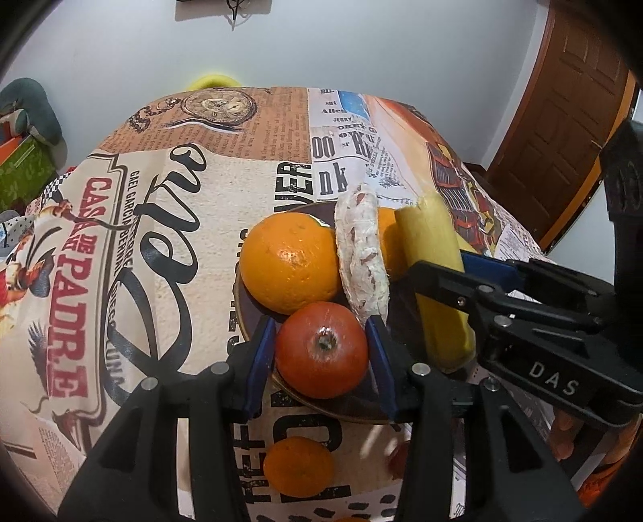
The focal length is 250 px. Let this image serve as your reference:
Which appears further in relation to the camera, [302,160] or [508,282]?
[302,160]

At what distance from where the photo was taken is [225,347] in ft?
0.462

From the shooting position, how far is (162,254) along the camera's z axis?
0.549ft

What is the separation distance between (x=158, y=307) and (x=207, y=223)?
0.299 feet

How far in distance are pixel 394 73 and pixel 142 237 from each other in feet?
4.628

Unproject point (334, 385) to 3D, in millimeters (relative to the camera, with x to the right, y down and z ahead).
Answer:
(6, 57, 100)

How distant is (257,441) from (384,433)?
0.078m

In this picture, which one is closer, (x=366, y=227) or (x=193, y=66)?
(x=366, y=227)

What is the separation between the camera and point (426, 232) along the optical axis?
13.0 cm

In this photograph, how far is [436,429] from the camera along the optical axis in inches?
1.92

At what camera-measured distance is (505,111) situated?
133.6 centimetres

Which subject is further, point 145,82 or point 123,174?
point 145,82

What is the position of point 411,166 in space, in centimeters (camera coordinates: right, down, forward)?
(12.9, -13.4, 32.3)

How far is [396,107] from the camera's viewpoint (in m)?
0.434

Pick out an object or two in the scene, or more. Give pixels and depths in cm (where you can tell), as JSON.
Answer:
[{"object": "table", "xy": [168, 224], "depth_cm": 18.6}, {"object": "brown wooden door", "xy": [563, 120]}]

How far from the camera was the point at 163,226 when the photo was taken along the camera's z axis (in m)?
0.182

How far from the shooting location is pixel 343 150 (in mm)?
312

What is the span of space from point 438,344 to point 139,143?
398 mm
